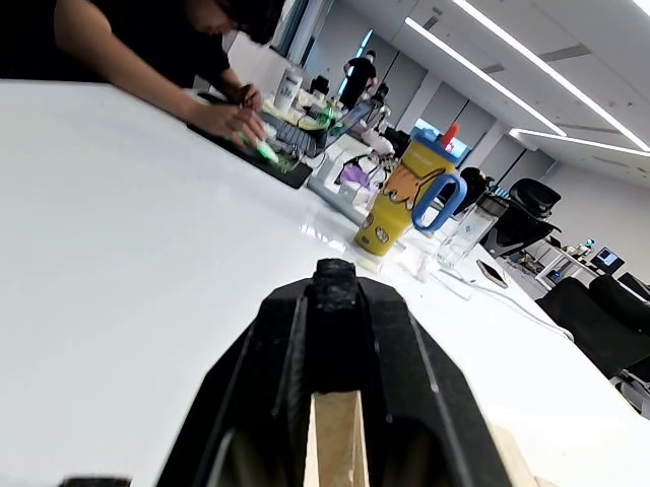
1. Which has more distance from the camera: pixel [41, 437] or pixel [200, 319]?
pixel [200, 319]
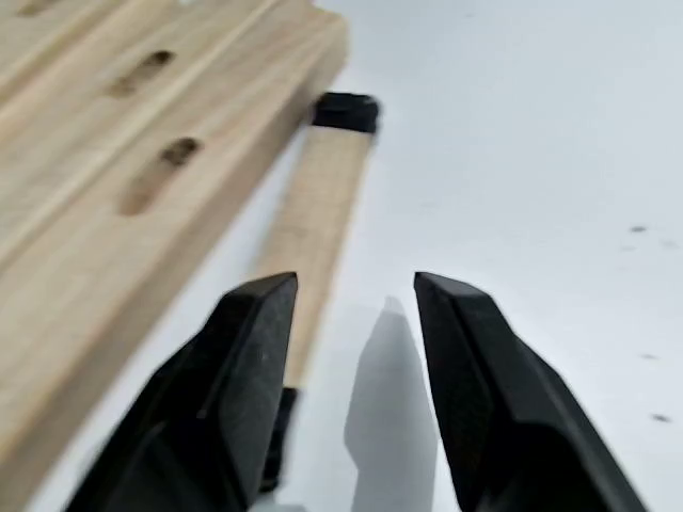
2. Which has more distance from the camera: pixel [40, 294] or pixel [266, 197]?
pixel [266, 197]
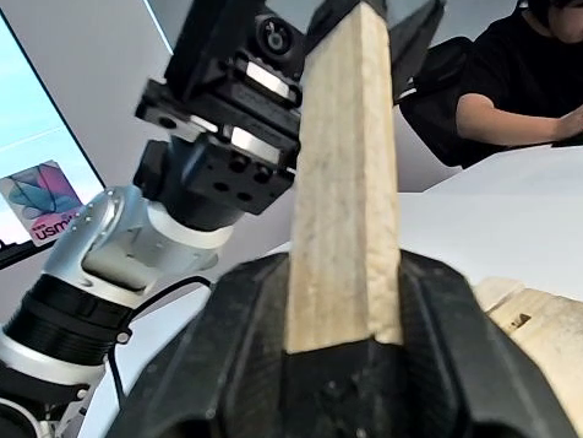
3. Which has more distance from the camera: pixel [564, 430] or pixel [550, 212]?
pixel [550, 212]
